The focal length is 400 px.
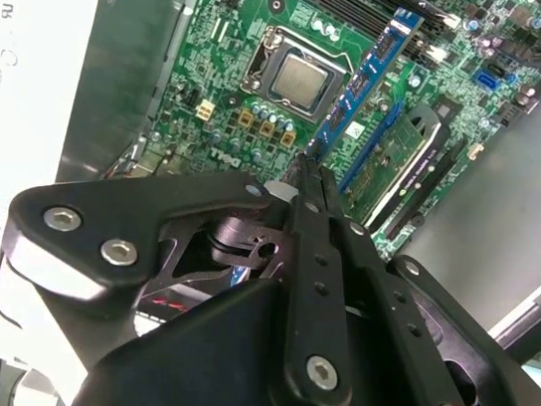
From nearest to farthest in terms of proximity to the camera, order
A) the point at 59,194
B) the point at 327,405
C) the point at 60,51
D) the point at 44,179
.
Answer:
the point at 327,405, the point at 59,194, the point at 60,51, the point at 44,179

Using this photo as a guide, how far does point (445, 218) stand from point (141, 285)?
305 mm

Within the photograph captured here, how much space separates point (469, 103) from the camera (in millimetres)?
293

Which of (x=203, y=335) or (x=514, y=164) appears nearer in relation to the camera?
(x=203, y=335)

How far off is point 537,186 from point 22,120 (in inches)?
11.47

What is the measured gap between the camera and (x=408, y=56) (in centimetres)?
27.8

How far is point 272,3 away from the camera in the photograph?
26.8cm

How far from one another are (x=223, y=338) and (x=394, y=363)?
3.5cm

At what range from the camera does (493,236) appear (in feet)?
0.878

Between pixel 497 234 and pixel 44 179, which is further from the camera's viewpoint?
pixel 497 234

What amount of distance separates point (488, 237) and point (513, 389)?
0.691 ft

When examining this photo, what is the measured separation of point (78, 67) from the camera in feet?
0.515

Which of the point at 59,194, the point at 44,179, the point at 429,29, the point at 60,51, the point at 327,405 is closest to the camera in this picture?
the point at 327,405

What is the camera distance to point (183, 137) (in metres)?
0.322

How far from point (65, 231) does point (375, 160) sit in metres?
0.248

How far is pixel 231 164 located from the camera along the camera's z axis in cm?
33.2

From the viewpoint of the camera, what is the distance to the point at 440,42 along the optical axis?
26.1 centimetres

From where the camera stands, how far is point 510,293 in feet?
0.708

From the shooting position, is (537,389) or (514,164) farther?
(514,164)

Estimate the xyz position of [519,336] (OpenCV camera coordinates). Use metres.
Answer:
(0.130, 0.070, 0.199)

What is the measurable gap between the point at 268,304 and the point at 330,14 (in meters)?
0.242

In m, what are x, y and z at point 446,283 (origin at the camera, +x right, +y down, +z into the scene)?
(0.133, 0.061, 0.293)

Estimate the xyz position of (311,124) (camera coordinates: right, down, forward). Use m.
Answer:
(0.033, -0.061, 0.310)
